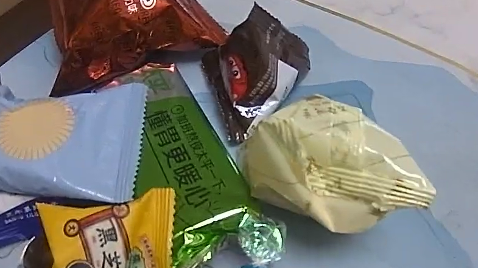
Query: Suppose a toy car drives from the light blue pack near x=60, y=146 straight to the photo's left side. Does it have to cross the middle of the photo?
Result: no
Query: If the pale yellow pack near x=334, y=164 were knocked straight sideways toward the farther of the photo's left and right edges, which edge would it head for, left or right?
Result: left
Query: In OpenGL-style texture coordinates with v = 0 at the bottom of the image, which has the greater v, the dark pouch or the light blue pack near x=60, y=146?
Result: the dark pouch
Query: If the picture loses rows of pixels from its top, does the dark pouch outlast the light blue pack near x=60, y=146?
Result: no
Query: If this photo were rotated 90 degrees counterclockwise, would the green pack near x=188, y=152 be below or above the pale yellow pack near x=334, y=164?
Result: below
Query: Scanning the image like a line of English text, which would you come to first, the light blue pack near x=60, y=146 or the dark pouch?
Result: the light blue pack
